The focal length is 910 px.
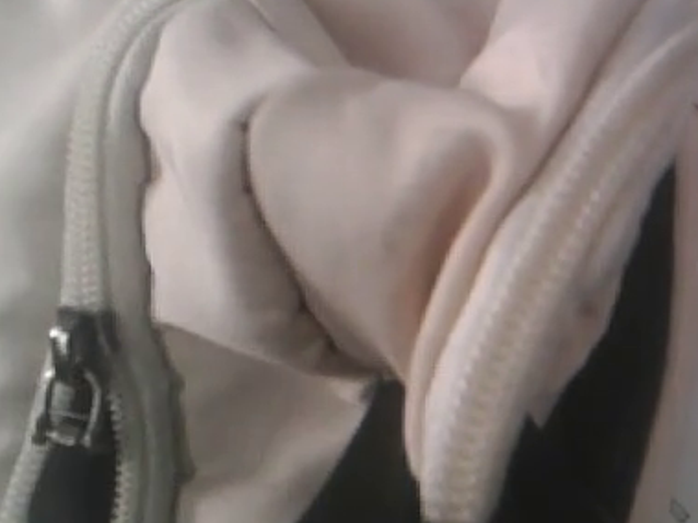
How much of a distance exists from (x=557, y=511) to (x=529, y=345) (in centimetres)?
1.9

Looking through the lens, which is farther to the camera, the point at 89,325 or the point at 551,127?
the point at 89,325

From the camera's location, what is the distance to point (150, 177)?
0.16 metres

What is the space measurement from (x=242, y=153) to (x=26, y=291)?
7.9 cm

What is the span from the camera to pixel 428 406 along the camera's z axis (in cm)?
9.7

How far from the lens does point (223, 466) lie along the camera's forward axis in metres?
0.17

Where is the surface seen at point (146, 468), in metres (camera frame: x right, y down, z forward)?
(-0.036, 0.037, 0.168)

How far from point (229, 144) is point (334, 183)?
0.02 meters

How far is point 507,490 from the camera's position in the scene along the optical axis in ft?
0.30

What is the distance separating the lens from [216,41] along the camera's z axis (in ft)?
0.50

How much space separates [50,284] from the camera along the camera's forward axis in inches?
7.61

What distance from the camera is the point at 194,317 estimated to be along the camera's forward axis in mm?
152

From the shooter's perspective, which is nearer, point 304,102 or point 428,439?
point 428,439

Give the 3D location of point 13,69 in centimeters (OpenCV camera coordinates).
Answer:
(-7.4, -4.3, 20.8)

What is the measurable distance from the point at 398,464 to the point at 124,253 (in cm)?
8.3

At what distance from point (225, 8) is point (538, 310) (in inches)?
3.54

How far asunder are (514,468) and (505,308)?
0.67 inches

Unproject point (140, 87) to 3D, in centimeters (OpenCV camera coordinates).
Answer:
(-3.6, -3.0, 16.0)

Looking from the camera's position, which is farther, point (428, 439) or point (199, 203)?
point (199, 203)

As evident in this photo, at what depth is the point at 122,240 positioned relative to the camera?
16.3cm

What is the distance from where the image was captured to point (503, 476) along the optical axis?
0.09 meters
